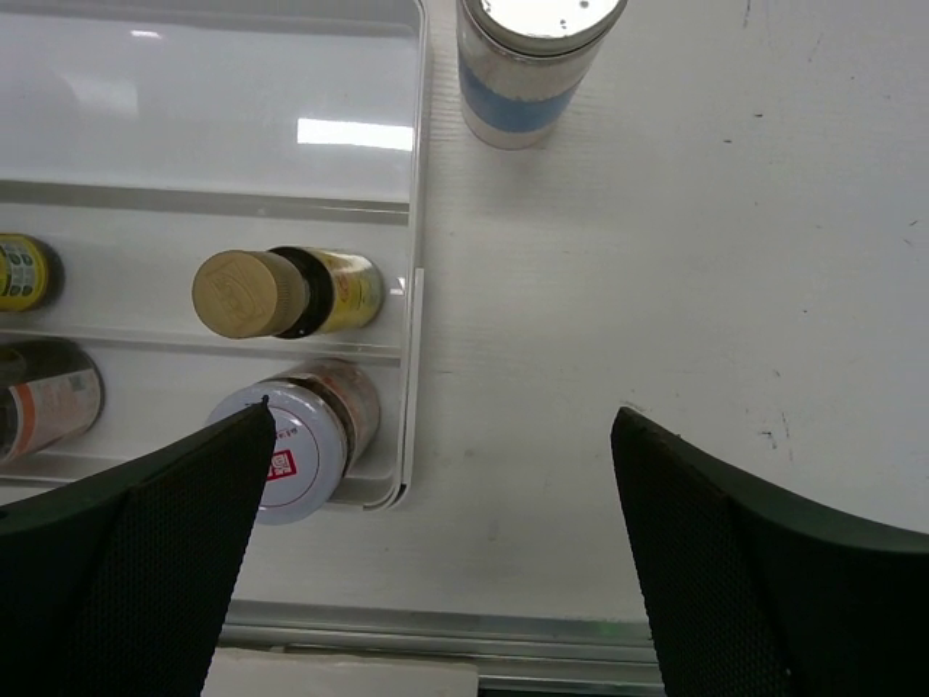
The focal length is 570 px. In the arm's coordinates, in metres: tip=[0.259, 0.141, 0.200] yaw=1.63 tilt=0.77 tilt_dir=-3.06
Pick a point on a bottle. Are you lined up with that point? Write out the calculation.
Bottle: at (50, 381)
Where the gripper would land, going straight down: (461, 348)
Gap right in the image ≈ -0.214 m
Gap up in the image ≈ -0.015 m
Image right, in the arm's axes = (cos(yaw), sin(yaw)) = (cos(1.63), sin(1.63)) = (-0.059, 0.998)
Image up, in the arm's axes = (-sin(yaw), cos(yaw)) = (-0.998, -0.059)
Move = gap right · image right + gap up · image up = -0.214 · (-0.059, 0.998) + (-0.015) · (-0.998, -0.059) = (0.028, -0.213) m
Target = tip + move = (0.259, 0.141) + (0.028, -0.213) = (0.287, -0.072) m
Distance to move = √(0.028² + (-0.213)²) = 0.215 m
Lined up (within 0.02 m)? 0.215 ≥ 0.02, so no
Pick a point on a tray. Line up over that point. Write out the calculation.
Tray: at (176, 131)
Where the gripper would land, going straight down: (461, 348)
Gap right in the image ≈ -0.162 m
Gap up in the image ≈ 0.122 m
Image right, in the arm's axes = (cos(yaw), sin(yaw)) = (cos(1.63), sin(1.63)) = (-0.059, 0.998)
Image up, in the arm's axes = (-sin(yaw), cos(yaw)) = (-0.998, -0.059)
Move = gap right · image right + gap up · image up = -0.162 · (-0.059, 0.998) + 0.122 · (-0.998, -0.059) = (-0.112, -0.169) m
Target = tip + move = (0.259, 0.141) + (-0.112, -0.169) = (0.147, -0.028) m
Distance to move = √((-0.112)² + (-0.169)²) = 0.203 m
Already lined up (within 0.02 m)? 0.203 ≥ 0.02, so no
